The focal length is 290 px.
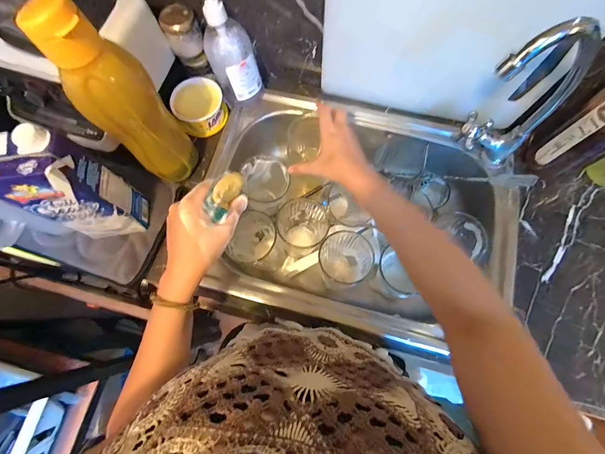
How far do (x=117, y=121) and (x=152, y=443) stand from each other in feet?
1.142

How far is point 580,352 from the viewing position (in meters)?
0.419

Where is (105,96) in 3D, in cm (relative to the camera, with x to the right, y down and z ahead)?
(-22.1, -14.6, 32.8)

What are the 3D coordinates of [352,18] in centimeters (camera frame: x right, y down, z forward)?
(7.2, -29.6, 41.4)

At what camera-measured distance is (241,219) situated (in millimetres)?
545

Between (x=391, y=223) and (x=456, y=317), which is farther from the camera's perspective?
(x=391, y=223)

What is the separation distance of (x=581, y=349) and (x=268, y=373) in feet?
1.541

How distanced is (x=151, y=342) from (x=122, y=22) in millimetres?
436

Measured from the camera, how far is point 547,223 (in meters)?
0.478

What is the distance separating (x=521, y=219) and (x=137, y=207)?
2.029 feet

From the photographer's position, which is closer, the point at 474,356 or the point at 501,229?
the point at 474,356

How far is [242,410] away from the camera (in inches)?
7.97

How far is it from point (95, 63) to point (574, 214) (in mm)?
696

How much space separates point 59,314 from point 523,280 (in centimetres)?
94.6

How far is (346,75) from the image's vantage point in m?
0.502

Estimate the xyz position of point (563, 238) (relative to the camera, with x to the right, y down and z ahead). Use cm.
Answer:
(41.9, 1.8, 46.8)

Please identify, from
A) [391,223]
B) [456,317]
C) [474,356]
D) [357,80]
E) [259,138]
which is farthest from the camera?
[259,138]

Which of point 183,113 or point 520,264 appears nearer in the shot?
point 520,264

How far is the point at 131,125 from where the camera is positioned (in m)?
0.373

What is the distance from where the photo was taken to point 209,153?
0.521 metres

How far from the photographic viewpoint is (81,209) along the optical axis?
375 mm

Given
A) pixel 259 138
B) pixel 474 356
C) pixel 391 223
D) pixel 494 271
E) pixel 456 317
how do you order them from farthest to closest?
pixel 259 138 → pixel 494 271 → pixel 391 223 → pixel 456 317 → pixel 474 356

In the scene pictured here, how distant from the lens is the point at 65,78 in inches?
11.84
